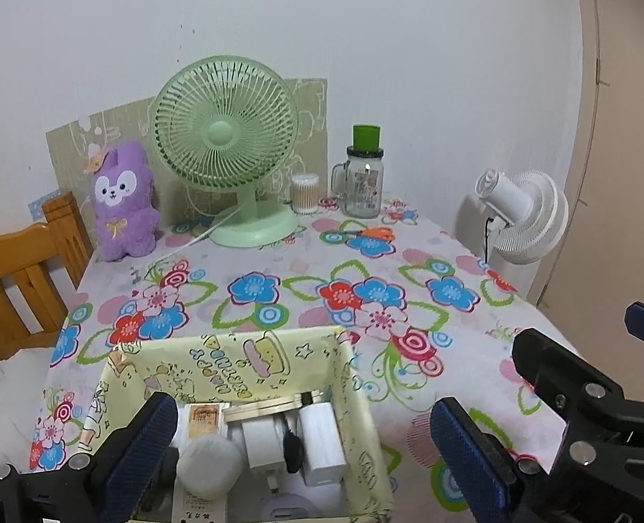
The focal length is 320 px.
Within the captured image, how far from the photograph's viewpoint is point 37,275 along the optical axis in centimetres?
50.6

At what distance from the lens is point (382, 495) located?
0.432ft

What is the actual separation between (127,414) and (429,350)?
0.321m

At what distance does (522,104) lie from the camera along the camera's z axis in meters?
0.791

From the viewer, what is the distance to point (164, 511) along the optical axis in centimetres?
16.8

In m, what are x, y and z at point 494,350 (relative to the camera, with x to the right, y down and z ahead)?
(0.217, 0.103, 0.343)

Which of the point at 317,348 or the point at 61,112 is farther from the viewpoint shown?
the point at 61,112

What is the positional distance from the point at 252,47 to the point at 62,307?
2.385ft

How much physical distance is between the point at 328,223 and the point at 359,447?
0.492 metres

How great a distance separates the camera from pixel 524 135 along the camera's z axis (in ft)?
2.808

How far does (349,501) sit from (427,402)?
140 mm

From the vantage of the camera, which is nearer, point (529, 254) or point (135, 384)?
point (135, 384)

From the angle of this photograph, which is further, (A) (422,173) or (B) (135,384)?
(A) (422,173)

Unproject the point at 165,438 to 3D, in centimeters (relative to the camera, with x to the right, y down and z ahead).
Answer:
(-5.5, 6.1, 8.9)

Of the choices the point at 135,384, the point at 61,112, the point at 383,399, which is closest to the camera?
the point at 135,384

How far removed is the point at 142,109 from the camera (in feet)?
1.627

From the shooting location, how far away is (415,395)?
293mm

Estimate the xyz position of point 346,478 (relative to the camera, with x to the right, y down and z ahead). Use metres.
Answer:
(0.021, 0.160, 0.196)

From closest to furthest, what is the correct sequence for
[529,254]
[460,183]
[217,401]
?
[217,401]
[529,254]
[460,183]

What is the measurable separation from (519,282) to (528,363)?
145.4cm

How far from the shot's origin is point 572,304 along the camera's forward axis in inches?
41.79

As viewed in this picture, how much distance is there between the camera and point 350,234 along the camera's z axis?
0.583m

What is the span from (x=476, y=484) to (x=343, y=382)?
0.155m
